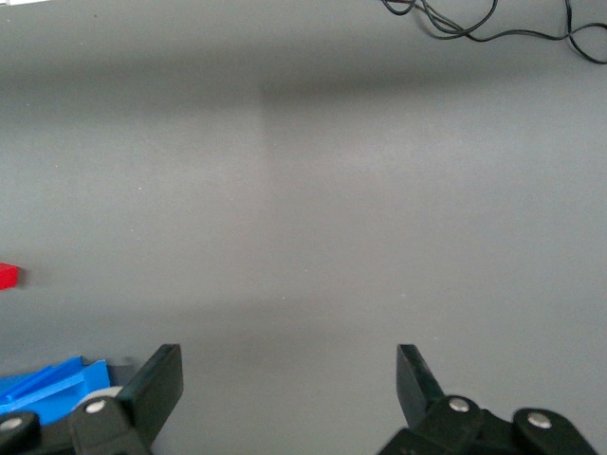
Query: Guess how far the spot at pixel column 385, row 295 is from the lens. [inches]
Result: 22.8 inches.
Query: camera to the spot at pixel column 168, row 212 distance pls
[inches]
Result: 23.5 inches.
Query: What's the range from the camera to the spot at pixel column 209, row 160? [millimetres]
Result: 583 millimetres.
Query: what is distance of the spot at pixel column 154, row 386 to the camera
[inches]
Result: 4.9 inches.
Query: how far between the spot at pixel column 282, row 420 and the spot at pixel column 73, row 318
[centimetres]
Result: 39.9 centimetres.
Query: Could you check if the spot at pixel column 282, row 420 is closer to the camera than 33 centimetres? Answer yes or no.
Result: No.
